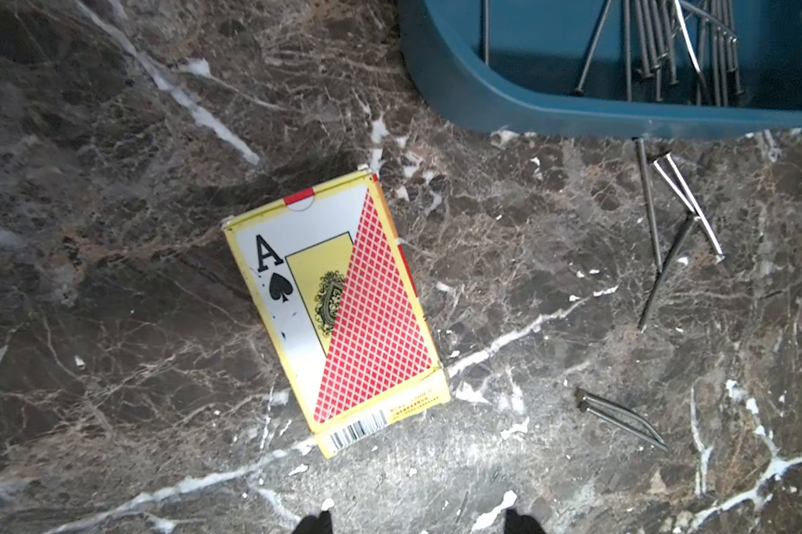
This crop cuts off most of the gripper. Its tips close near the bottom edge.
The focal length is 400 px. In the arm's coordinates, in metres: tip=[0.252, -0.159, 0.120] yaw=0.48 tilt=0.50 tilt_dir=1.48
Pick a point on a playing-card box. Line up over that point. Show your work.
Playing-card box: pixel (318, 253)
Going straight down, the gripper lands at: (365, 418)
Offset right in the picture ≈ -0.020 m
Offset up in the picture ≈ 0.068 m
Picture right, in the arm's axes = (cos(yaw), sin(yaw)) = (cos(0.48), sin(0.48)) = (0.887, 0.462)
Picture up, in the arm's axes = (-sin(yaw), cos(yaw)) = (-0.462, 0.887)
Move = offset right * picture right + offset up * picture up = -0.020 * (0.887, 0.462) + 0.068 * (-0.462, 0.887) = (-0.049, 0.051) m
Target = tip + move = (0.252, -0.159) + (-0.049, 0.051) = (0.203, -0.108) m
Distance to move = sqrt((-0.049)^2 + 0.051^2) = 0.071 m
Already lined up (within 0.02 m)? 0.071 >= 0.02, so no
